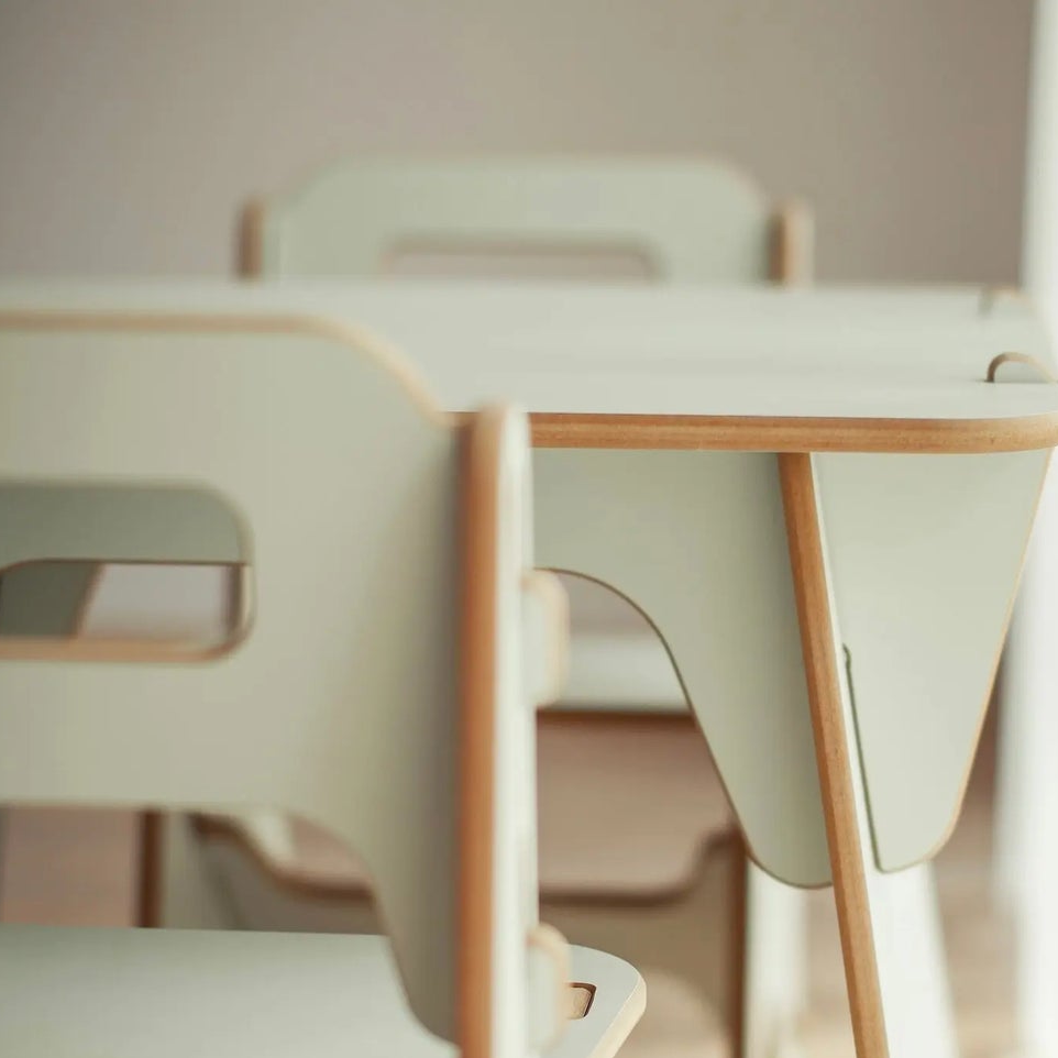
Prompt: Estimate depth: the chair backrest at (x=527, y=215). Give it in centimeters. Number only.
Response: 135.2

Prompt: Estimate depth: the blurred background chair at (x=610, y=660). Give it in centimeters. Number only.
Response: 128.6

